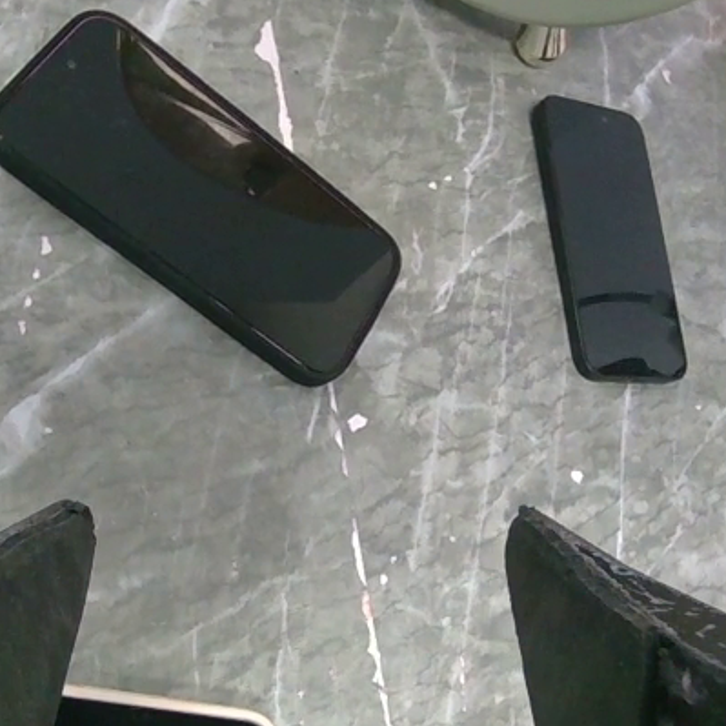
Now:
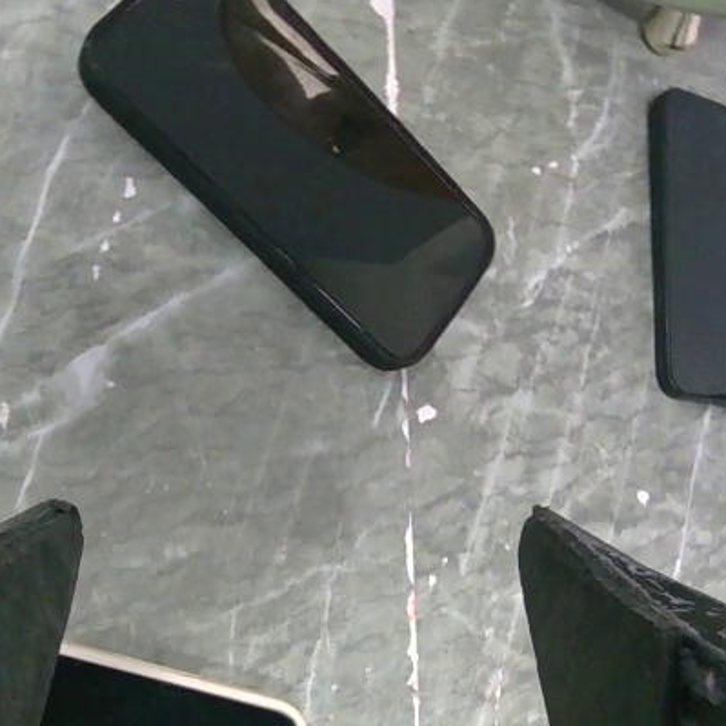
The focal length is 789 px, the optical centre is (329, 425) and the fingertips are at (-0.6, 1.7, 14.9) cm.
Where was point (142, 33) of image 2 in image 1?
[43, 102]
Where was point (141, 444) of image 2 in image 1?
[84, 484]
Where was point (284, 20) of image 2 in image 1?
[182, 77]
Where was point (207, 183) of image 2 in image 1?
[120, 233]
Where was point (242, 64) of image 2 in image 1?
[148, 122]
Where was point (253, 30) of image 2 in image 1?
[158, 90]
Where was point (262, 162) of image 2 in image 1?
[172, 208]
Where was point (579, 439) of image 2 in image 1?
[508, 429]
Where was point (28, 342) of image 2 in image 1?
out of view
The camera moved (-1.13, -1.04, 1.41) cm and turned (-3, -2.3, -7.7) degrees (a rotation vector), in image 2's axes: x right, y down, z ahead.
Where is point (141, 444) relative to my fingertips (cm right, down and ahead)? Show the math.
In image 1: (84, 484)
Lens distortion: small
With the camera's turn undone = (84, 484) rotated by (3, 2.3, 7.7) degrees = (116, 411)
Shift in y = 411 − 444 = -33 px
Pixels from centre = 411 − 425 = -14 px
Depth = (focal length × move down − pixels from centre × move ahead) ÷ shift = (789 × (-1.04) − (-14) × 1.41) ÷ (-33) = (-820.56 − (-19.74)) ÷ (-33) = -800.82 ÷ (-33) = 24.3 cm
Right of the camera = (x − centre x) × depth ÷ focal length = (141 − 329) × 24.3 ÷ 789 = -5.8 cm
Down from the camera = (y − centre y) × depth ÷ focal length = (444 − 425) × 24.3 ÷ 789 = 0.6 cm
Offset = (right, down, depth) − fingertips = (-5.8, 0.6, 24.3) − (-0.6, 1.7, 14.9) = (-5.2, -1.1, 9.4) cm
Between the fingers? no
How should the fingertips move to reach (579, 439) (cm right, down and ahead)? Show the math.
In image 1: (508, 429)
Lens distortion: small
With the camera's turn undone = (508, 429) rotated by (3, 2.3, 7.7) degrees = (542, 414)
Shift in x = 542 − 579 = -37 px
Pixels from centre = 542 − 329 = 213 px
Depth = (focal length × move right − pixels from centre × move ahead) ÷ shift = (789 × (-1.13) − 213 × 1.41) ÷ (-37) = (-891.57 − 300.33) ÷ (-37) = -1191.9 ÷ (-37) = 32.2 cm
Right of the camera = (x − centre x) × depth ÷ focal length = (579 − 329) × 32.2 ÷ 789 = 10.2 cm
Down from the camera = (y − centre y) × depth ÷ focal length = (439 − 425) × 32.2 ÷ 789 = 0.6 cm
Offset = (right, down, depth) − fingertips = (10.2, 0.6, 32.2) − (-0.6, 1.7, 14.9) = (10.8, -1.1, 17.3) cm
Between the fingers? no
